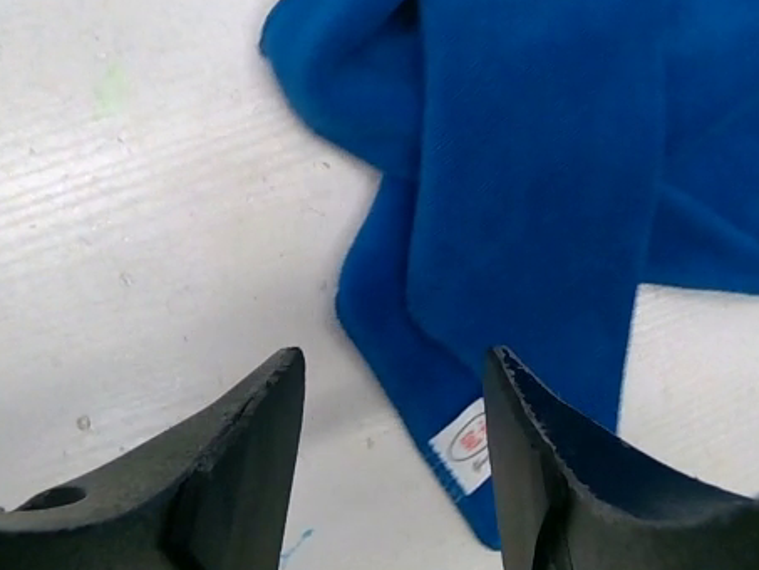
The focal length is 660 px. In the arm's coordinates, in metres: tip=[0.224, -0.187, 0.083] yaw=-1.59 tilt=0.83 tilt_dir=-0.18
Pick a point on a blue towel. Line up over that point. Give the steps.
Blue towel: pixel (619, 66)
Spot straight below the gripper: (367, 316)
Error right in the image ≈ 0.085 m
Error up in the image ≈ 0.085 m
Image right, in the arm's axes = (cos(yaw), sin(yaw)) = (cos(-1.59), sin(-1.59)) = (-0.019, -1.000)
Image up, in the arm's axes = (-sin(yaw), cos(yaw)) = (1.000, -0.019)
Move = error right × image right + error up × image up = 0.085 × (-0.019, -1.000) + 0.085 × (1.000, -0.019) = (0.083, -0.087) m
New position = tip + move = (0.224, -0.187) + (0.083, -0.087) = (0.307, -0.274) m
Distance to move = √(0.083² + (-0.087)²) = 0.120 m
Already lined up (within 0.02 m)? 0.120 ≥ 0.02, so no
